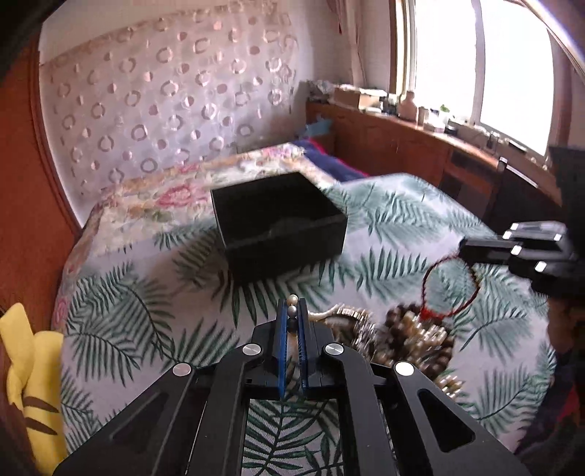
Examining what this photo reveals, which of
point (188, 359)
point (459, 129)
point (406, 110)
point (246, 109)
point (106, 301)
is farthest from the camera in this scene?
point (246, 109)

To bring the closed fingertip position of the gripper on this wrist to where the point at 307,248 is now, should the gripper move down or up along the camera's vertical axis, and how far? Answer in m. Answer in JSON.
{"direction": "up", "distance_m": 0.036}

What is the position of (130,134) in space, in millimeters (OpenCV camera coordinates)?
(-1356, -965, 1340)

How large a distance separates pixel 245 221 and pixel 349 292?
6.81 inches

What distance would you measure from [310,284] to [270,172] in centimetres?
99.6

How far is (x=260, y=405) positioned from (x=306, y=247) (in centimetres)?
15.6

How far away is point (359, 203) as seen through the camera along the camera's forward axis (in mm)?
348

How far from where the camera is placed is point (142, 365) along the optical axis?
0.16 meters

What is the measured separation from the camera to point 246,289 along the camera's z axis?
23.0 cm

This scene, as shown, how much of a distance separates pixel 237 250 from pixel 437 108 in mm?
1862

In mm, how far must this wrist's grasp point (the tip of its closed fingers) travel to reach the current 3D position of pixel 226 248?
90

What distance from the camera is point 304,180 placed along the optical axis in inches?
11.80

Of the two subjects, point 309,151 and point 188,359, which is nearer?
point 188,359

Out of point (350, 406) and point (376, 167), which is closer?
point (350, 406)

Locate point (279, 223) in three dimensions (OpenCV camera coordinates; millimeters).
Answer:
(-18, -36, 311)

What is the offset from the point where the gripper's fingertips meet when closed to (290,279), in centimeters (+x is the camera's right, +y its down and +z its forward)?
(-0.2, -0.2, 10.9)

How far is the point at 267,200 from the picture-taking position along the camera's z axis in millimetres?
309

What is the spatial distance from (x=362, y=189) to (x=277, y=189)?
169 mm

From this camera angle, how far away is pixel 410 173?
1295 millimetres

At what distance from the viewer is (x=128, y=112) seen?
1.22 metres

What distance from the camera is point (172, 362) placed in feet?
0.54

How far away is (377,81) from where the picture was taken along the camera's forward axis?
4.984 ft

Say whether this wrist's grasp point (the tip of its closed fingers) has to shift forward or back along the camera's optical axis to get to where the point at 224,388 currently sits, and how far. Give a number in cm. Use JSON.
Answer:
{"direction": "back", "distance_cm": 7.3}

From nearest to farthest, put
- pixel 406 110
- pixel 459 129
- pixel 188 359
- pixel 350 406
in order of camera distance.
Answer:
1. pixel 350 406
2. pixel 188 359
3. pixel 459 129
4. pixel 406 110

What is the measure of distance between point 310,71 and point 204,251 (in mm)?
2297

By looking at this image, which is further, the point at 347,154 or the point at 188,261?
the point at 347,154

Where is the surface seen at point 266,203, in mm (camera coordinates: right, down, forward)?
(-36, -64, 310)
